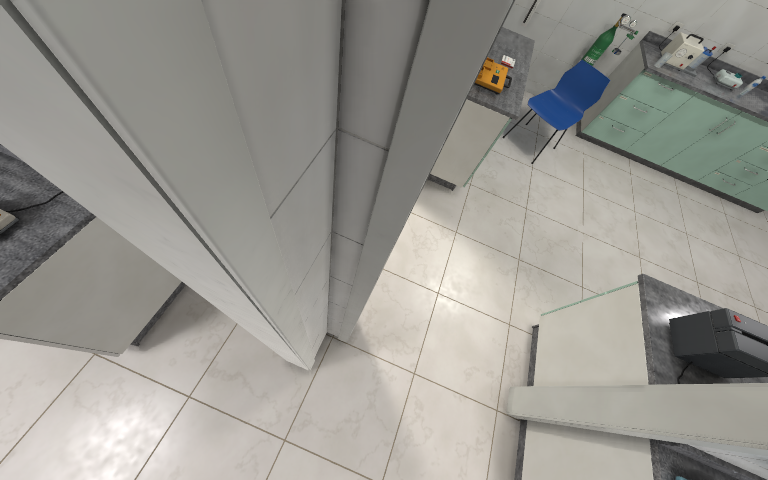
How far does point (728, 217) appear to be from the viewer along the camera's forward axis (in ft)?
10.749

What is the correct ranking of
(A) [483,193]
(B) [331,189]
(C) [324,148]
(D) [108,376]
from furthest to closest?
(A) [483,193] > (D) [108,376] > (B) [331,189] > (C) [324,148]

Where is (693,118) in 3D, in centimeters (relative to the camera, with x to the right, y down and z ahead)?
(311.7, -122.4, 284.5)

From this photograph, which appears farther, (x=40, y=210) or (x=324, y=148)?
(x=40, y=210)

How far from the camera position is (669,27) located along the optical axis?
2797 millimetres

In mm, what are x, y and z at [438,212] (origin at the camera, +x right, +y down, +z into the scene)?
(487, -246, 2525)

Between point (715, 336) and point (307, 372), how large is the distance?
1967mm

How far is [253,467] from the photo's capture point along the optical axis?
1.504 metres

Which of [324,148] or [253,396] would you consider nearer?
[324,148]

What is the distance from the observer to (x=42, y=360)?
1546mm

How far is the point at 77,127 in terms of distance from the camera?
13.6cm

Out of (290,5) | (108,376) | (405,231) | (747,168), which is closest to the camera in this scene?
(290,5)

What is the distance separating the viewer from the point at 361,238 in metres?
0.658

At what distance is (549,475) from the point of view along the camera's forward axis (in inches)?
57.37

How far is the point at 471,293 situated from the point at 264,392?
1571 mm

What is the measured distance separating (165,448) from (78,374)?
643 mm

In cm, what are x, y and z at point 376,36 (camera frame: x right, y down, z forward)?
(-0.8, -21.1, 29.3)

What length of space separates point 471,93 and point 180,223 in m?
2.103

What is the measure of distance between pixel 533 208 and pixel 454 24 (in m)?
2.881

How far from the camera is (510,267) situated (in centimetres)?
239.6

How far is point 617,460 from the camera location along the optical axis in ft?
3.876

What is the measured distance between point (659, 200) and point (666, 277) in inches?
41.22

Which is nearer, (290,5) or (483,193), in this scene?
(290,5)
